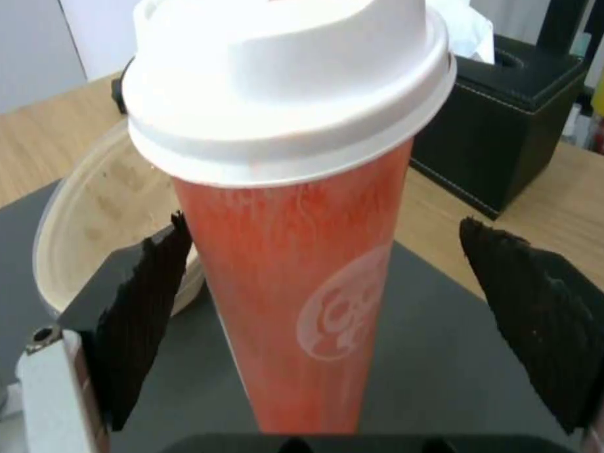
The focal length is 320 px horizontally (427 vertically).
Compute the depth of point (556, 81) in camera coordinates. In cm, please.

29.5

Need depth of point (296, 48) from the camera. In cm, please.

6.0

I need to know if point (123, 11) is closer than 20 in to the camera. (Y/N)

N

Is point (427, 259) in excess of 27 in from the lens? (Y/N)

N

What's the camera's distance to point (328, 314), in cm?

9.7

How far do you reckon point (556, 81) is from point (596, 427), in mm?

309

